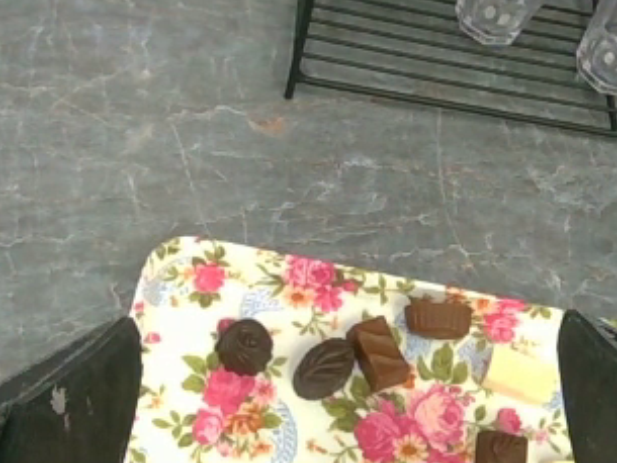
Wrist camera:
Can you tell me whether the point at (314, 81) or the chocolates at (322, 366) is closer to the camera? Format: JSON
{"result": "chocolates at (322, 366)"}
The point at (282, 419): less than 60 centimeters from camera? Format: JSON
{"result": true}
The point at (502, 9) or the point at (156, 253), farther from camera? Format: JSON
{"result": "point at (502, 9)"}
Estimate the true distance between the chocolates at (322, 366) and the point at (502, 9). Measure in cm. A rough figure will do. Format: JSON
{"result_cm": 26}
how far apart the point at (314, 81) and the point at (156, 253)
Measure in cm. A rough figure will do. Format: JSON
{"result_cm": 15}
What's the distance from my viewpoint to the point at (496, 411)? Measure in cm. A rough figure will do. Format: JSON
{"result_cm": 41}
